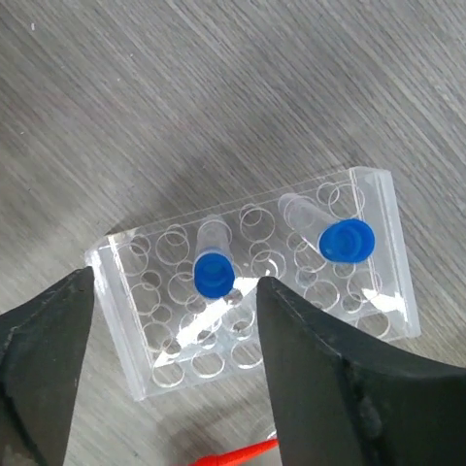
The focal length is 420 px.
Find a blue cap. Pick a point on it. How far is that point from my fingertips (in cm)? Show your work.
Where the fingertips would meet: pixel (173, 282), depth ≈ 14.9 cm
Blue cap: pixel (347, 240), depth ≈ 11.9 cm
Ahead = object depth - fingertip depth = 11.9 - 14.9 = -3.0 cm
Right of the fingertips ≈ 5.0 cm
Down from the fingertips ≈ -1.5 cm
Total distance = √(ahead² + right² + down²) = √((-3.0)² + 5.0² + (-1.5)²) = 6.0 cm
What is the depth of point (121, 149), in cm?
20.7
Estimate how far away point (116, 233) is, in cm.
21.6
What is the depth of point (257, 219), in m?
0.206
